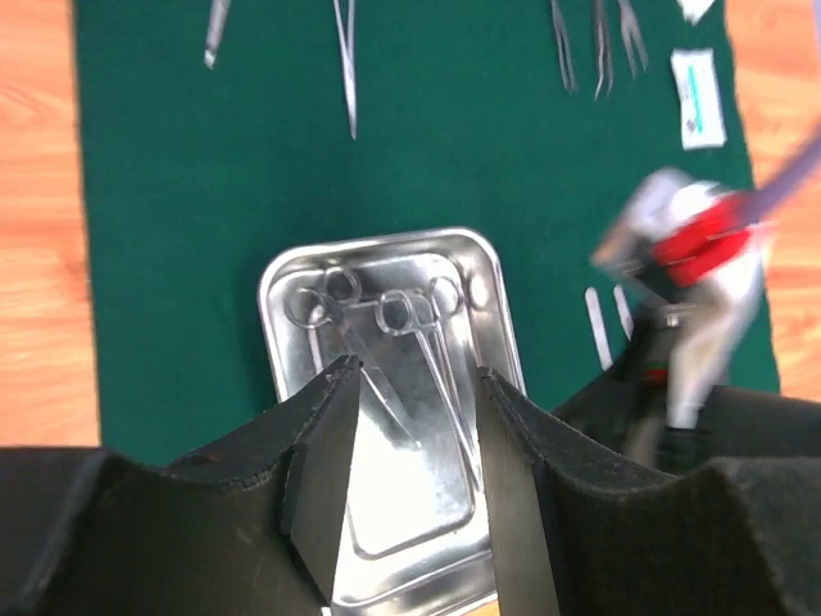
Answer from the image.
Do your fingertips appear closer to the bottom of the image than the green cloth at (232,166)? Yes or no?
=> Yes.
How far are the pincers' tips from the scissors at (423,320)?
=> The scissors at (423,320) is 215 millimetres away.
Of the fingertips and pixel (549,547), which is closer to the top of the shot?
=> The fingertips are nearer the top of the shot than pixel (549,547).
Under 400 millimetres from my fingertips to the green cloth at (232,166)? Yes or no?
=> yes
